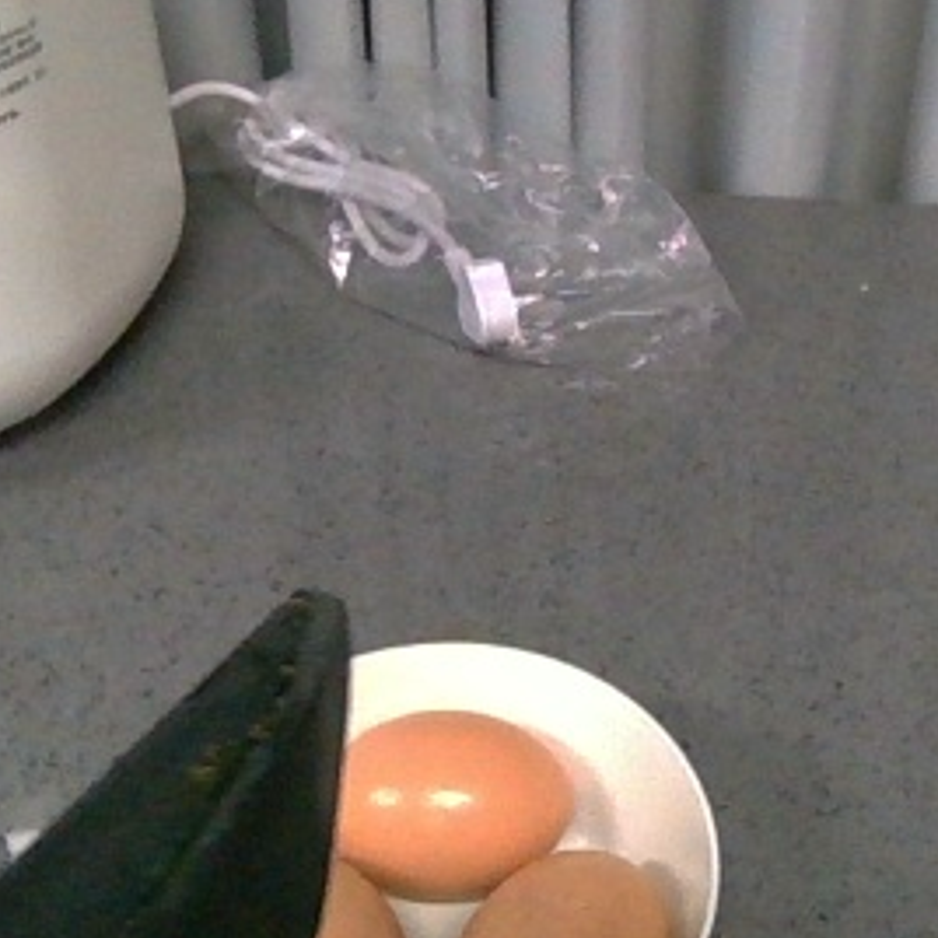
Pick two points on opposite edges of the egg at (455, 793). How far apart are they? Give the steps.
Real size ≈ 4.0 cm
Opposite edges: (455, 712), (455, 897)
Apparent size = 897 - 712 = 185 px
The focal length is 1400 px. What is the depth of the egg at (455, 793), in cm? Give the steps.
Distance from the camera = focal length × real size / apparent size = 1400 × 4.0 / 185 = 30.3 cm
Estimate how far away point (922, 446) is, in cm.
49.4
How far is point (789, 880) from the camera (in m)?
0.34
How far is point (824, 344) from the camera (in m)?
0.55
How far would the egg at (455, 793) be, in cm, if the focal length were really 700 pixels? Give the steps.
Distance from the camera = focal length × real size / apparent size = 700 × 4.0 / 185 = 15.1 cm
